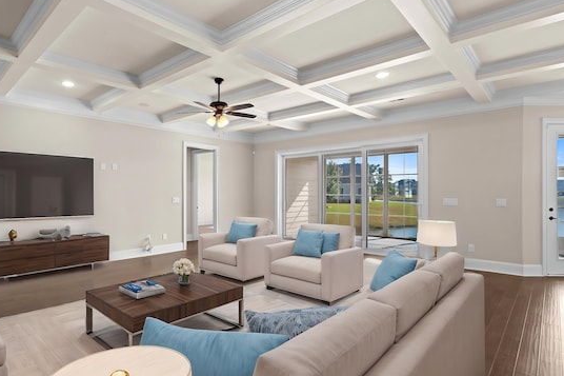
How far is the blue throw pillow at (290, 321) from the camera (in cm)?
128.3
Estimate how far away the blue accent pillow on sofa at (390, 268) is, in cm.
234.8
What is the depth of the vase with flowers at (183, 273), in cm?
308.8
